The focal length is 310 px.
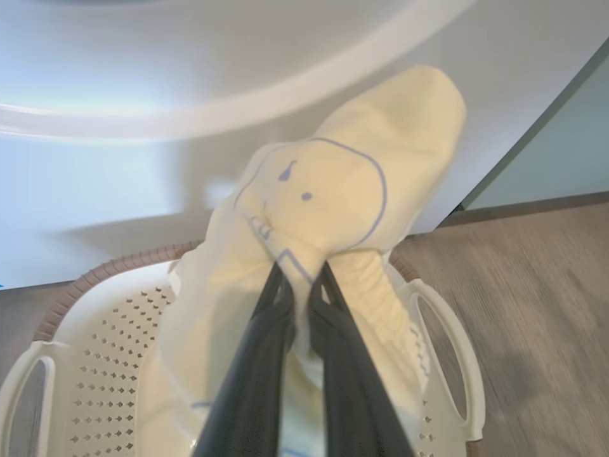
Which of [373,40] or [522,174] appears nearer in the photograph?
[373,40]

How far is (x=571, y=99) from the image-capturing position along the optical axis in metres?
0.23

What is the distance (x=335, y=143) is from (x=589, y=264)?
1.864ft

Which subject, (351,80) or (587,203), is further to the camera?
(587,203)

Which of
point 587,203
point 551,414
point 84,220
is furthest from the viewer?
point 587,203

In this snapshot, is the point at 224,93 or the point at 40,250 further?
the point at 40,250

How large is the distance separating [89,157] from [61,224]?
3.90 inches

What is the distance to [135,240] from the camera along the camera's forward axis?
0.30 metres

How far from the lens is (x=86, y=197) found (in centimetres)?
23.3

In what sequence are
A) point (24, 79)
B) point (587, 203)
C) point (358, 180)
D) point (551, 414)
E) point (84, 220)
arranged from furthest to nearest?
point (587, 203) > point (551, 414) > point (84, 220) > point (24, 79) > point (358, 180)

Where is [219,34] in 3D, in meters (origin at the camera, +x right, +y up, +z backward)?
(-0.045, 0.103, -0.161)

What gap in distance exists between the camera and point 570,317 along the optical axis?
0.41 m

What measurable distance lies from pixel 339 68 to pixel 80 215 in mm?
234

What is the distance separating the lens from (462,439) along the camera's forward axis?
19.0cm

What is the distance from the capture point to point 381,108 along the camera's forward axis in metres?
0.11

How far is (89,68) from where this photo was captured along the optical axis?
0.535 ft

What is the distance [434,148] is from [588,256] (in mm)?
548

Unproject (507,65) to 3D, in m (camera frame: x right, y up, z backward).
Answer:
(0.128, 0.103, -0.189)

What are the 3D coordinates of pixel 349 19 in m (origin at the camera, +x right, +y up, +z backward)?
(0.024, 0.111, -0.161)

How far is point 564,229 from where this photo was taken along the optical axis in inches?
19.22

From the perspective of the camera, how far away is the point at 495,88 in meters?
0.21

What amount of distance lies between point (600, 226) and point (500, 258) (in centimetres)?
22.7

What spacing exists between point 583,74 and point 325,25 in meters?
0.19
